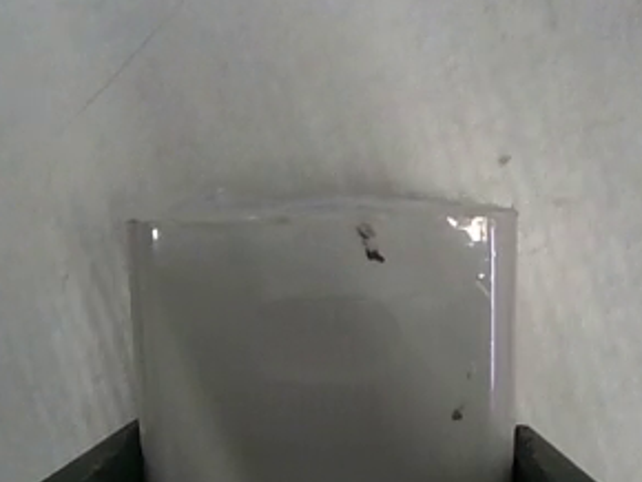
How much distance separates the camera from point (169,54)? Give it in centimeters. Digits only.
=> 15.1
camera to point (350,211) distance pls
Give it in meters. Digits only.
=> 0.118
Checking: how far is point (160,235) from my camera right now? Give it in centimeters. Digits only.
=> 11.8
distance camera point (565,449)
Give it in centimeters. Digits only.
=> 15.0
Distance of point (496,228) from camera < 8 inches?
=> yep
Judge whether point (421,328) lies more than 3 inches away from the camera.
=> yep
